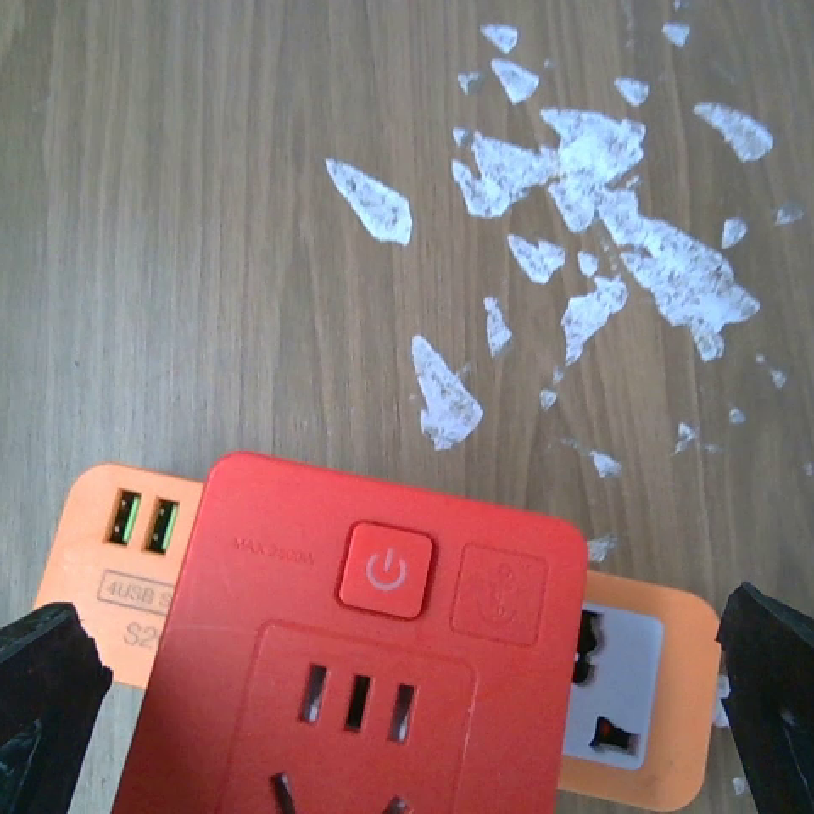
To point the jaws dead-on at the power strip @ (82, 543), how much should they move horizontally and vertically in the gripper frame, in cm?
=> Go 7.6 cm to the left and 2.5 cm down.
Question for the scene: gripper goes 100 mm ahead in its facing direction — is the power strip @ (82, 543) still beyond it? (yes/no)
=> no
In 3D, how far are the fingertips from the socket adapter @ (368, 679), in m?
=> I'd put it at 0.008 m.
